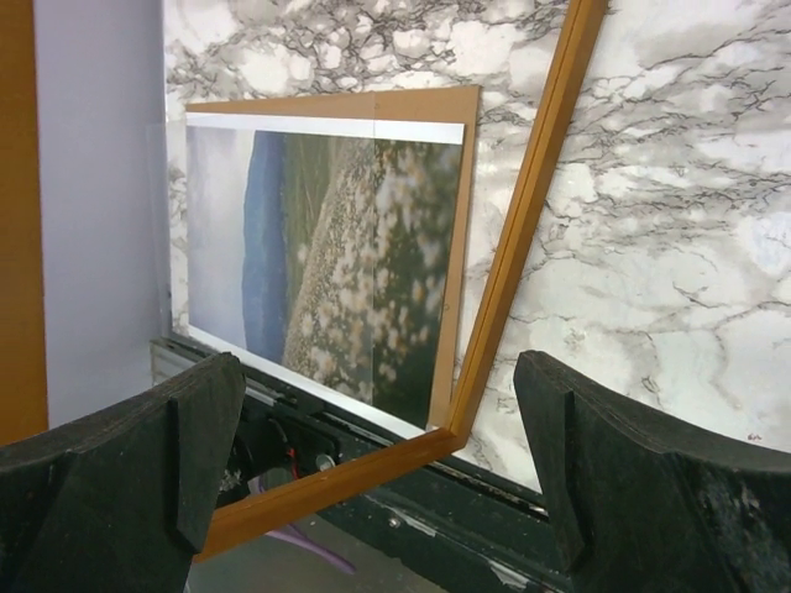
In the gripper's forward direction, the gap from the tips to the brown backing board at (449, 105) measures 302 millimetres.
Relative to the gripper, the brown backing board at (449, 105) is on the right.
